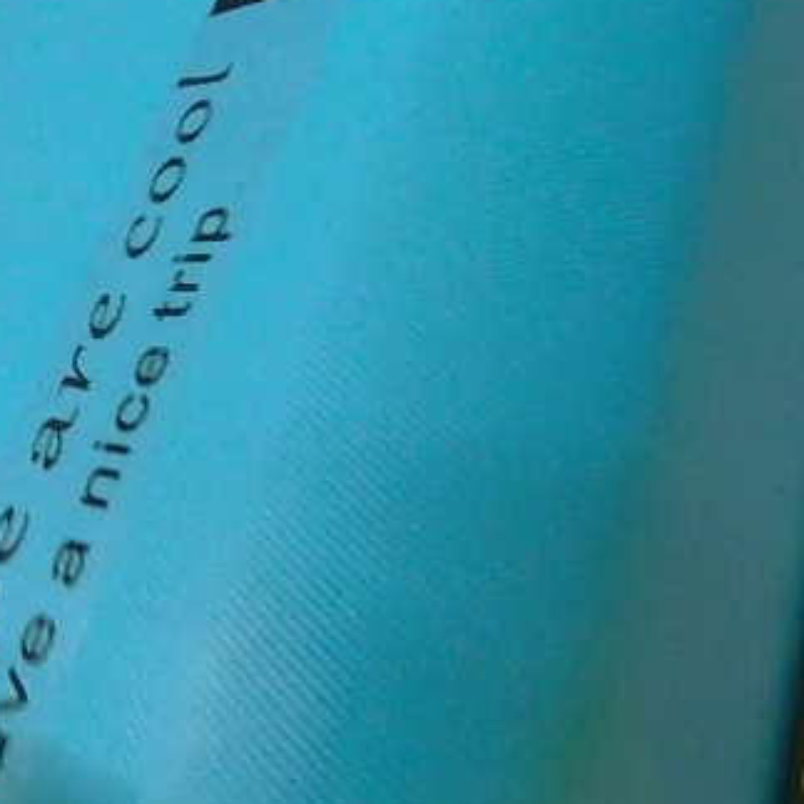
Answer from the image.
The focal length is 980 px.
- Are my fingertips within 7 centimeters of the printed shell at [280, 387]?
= yep
